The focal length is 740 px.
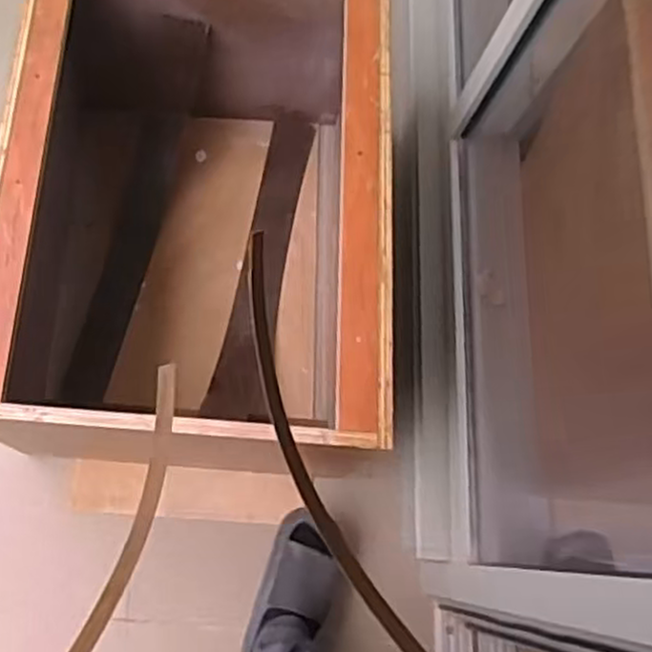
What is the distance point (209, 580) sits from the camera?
3.963 feet

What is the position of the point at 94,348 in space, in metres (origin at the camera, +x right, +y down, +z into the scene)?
(-0.414, 0.041, 1.267)

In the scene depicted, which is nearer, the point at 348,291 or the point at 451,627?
the point at 348,291

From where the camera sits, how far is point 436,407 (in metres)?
1.177

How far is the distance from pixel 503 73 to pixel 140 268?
2.218 feet

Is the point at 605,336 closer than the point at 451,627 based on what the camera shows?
Yes

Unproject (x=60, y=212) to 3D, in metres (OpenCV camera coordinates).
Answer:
(-0.455, -0.195, 1.202)

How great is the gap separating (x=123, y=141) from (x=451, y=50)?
58.4 centimetres

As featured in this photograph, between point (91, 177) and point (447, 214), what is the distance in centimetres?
60.4

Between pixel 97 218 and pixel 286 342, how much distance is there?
0.402 m

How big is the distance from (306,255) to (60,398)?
0.515m

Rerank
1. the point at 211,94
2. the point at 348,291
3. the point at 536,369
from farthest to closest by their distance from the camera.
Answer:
1. the point at 211,94
2. the point at 536,369
3. the point at 348,291

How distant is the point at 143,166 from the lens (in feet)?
4.133

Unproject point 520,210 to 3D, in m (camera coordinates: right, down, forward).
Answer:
(0.299, -0.184, 1.213)

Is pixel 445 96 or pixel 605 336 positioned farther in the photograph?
pixel 445 96

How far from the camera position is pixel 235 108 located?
1.333 m

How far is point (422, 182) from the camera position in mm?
1302

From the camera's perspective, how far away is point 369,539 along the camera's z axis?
126.3 cm

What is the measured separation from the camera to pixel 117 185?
1257mm

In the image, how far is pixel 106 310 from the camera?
1.279 m

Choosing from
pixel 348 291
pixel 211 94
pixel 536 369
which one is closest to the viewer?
pixel 348 291

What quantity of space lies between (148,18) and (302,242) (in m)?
0.479

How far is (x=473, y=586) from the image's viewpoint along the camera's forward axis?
107.0 cm
